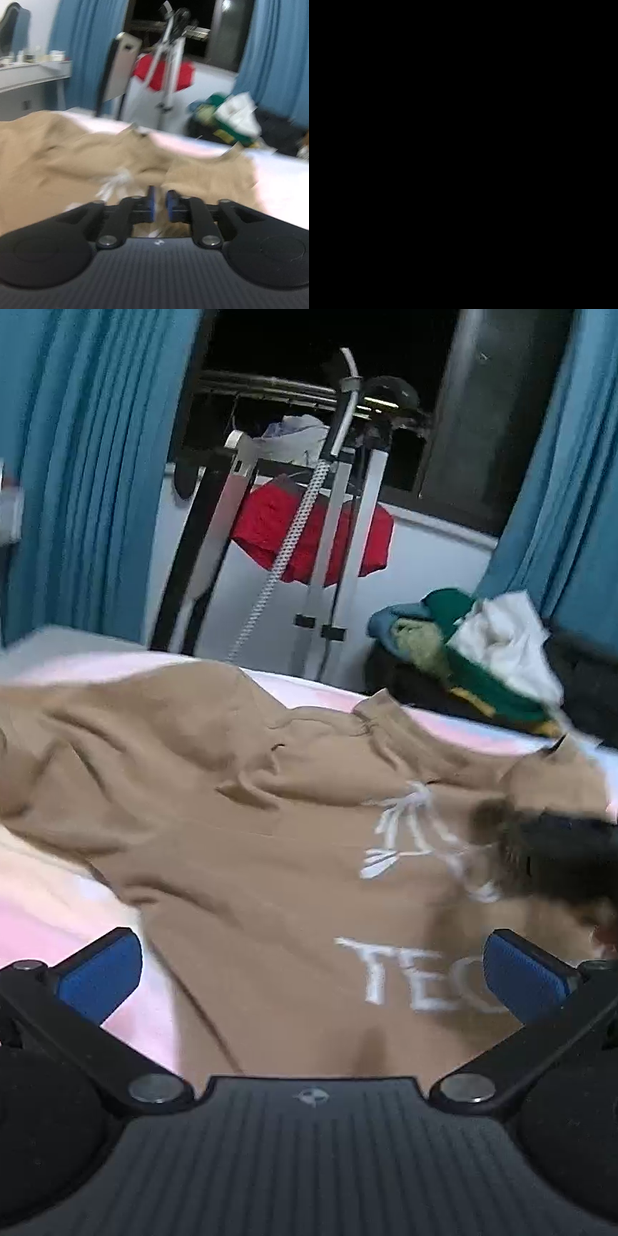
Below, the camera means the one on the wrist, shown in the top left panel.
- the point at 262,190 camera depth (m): 0.296
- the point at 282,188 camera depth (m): 0.306
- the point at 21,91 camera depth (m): 1.272
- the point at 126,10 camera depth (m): 1.266
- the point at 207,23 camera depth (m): 1.294
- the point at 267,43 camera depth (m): 1.033
